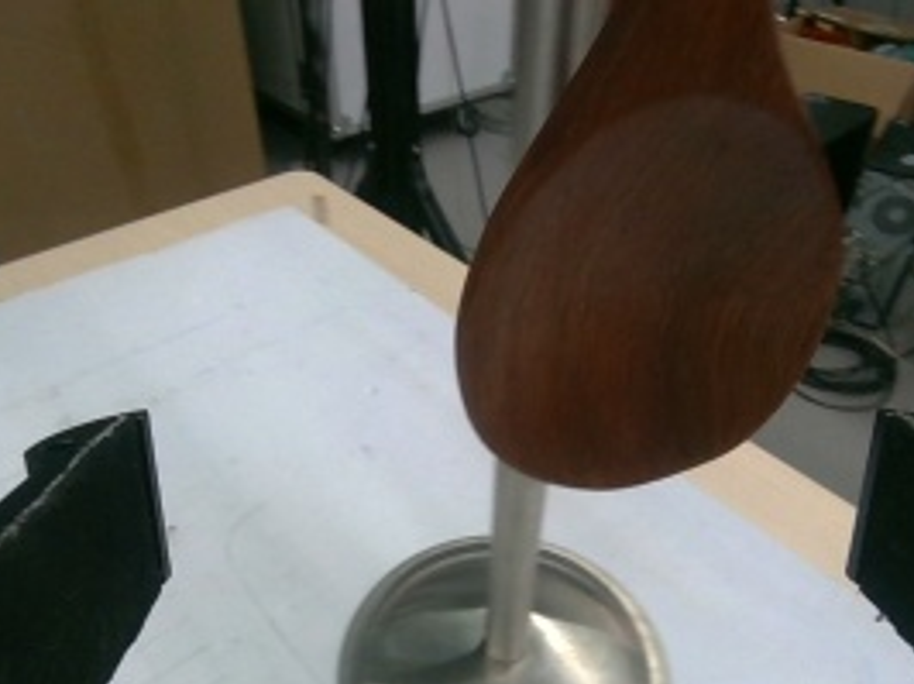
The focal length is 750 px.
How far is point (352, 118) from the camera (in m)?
2.004
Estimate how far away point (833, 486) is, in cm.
129.2
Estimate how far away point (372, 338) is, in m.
0.536
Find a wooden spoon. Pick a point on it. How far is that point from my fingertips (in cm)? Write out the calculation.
Where the fingertips would meet: at (484, 455), depth ≈ 11.2 cm
Wooden spoon: at (654, 266), depth ≈ 13.8 cm
Forward = object depth - fingertip depth = 13.8 - 11.2 = 2.6 cm
Right of the fingertips ≈ 3.3 cm
Down from the fingertips ≈ -3.3 cm
Straight-line distance = √(forward² + right² + down²) = √(2.6² + 3.3² + (-3.3)²) = 5.3 cm
